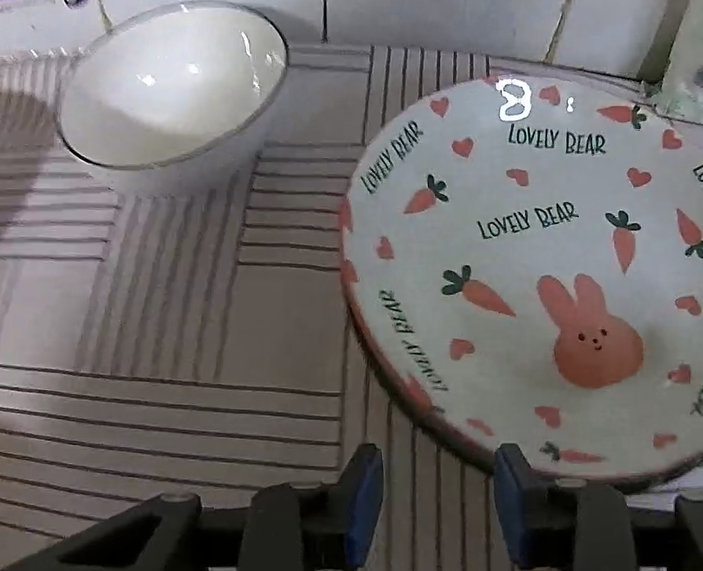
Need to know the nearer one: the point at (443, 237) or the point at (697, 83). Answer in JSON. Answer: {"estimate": "point at (443, 237)"}
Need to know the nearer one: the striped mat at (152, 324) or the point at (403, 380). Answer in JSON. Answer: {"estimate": "point at (403, 380)"}
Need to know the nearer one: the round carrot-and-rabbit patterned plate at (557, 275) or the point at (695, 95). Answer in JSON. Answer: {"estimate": "round carrot-and-rabbit patterned plate at (557, 275)"}
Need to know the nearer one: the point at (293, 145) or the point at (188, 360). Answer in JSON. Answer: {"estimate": "point at (188, 360)"}
